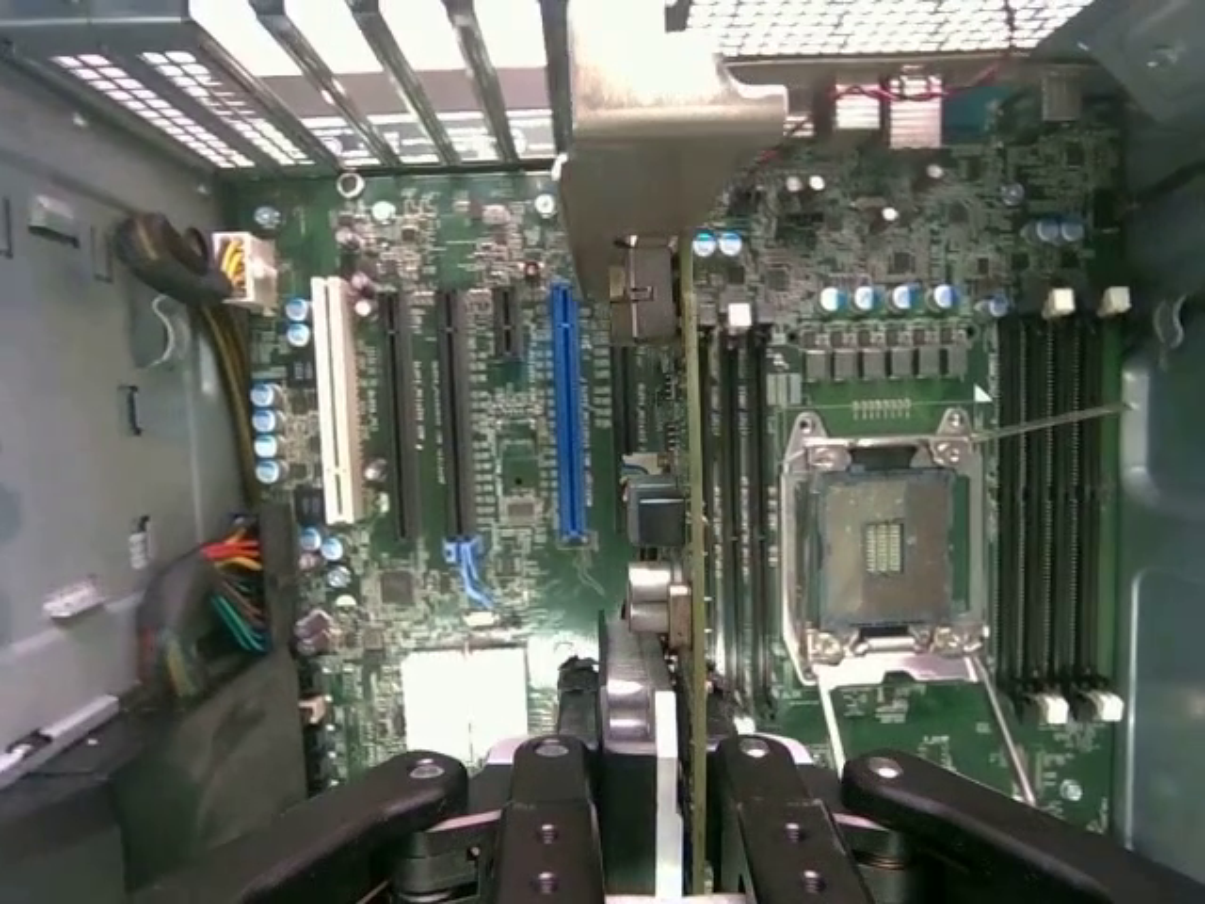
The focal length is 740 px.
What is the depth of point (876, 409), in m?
0.27
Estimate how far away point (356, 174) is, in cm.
26.3
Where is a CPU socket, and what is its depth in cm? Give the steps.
Location: (885, 513)
Endpoints: (881, 438), (884, 672)
Span in the image = sqrt((884 - 881)**2 + (672 - 438)**2) = 234 px
Physical span ~ 8.6 cm
Depth = focal length * physical span / span in the image = 740 * 8.6 / 234 = 27.2 cm
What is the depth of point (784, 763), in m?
0.10
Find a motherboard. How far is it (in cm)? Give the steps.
Location: (906, 311)
Endpoints: (297, 513), (1114, 466)
Span in the image = sqrt((1114 - 297)**2 + (513 - 466)**2) = 818 px
Physical span ~ 30.4 cm
Depth = focal length * physical span / span in the image = 740 * 30.4 / 818 = 27.5 cm
